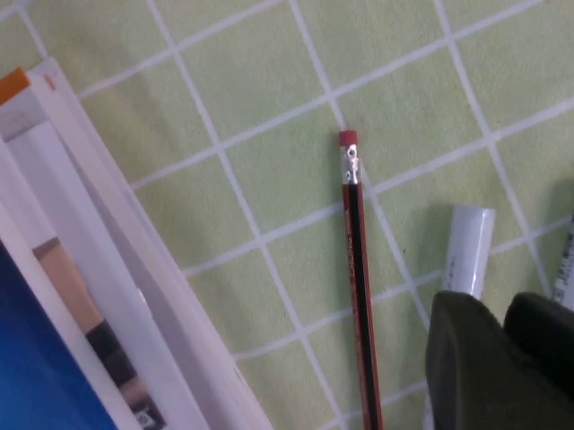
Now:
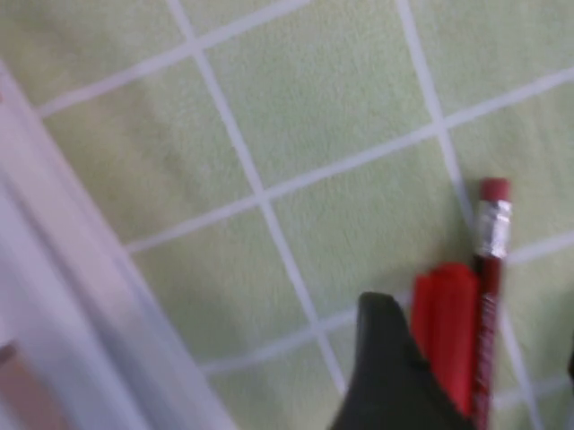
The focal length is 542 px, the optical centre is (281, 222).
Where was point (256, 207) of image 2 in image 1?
[215, 154]
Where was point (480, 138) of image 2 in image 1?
[358, 103]
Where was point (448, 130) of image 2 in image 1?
[336, 98]
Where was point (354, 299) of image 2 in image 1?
[283, 217]
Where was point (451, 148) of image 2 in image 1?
[339, 110]
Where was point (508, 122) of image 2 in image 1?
[375, 91]
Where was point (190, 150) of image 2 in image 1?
[172, 116]
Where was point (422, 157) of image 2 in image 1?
[321, 116]
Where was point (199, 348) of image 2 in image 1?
[181, 253]
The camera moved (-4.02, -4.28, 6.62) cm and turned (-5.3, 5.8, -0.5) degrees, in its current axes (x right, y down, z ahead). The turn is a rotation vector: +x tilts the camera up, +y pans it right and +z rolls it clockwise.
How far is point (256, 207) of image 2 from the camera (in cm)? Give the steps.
Same point in image 1: (215, 154)
Lens distortion: small
Without the rotation = (215, 154) rotated by (5.3, -5.8, 0.5) degrees = (158, 100)
Disparity in y = 100 − 207 = -107 px
Pixels from centre = 100 − 222 = -122 px
Depth = (focal length × move down − pixels from centre × move ahead) / disparity = (542 × (-4.28) − (-122) × 6.62) / (-107) = (-2319.76 − (-807.64)) / (-107) = -1512.12 / (-107) = 14.1 cm
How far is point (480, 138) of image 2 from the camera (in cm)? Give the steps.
Same point in image 1: (358, 103)
Lens distortion: small
Without the rotation = (358, 103) rotated by (5.3, -5.8, 0.5) degrees = (305, 51)
Disparity in x = 305 − 480 = -175 px
Pixels from centre = 305 − 281 = 24 px
Depth = (focal length × move right − pixels from centre × move ahead) / disparity = (542 × (-4.02) − 24 × 6.62) / (-175) = (-2178.84 − 158.88) / (-175) = -2337.72 / (-175) = 13.4 cm
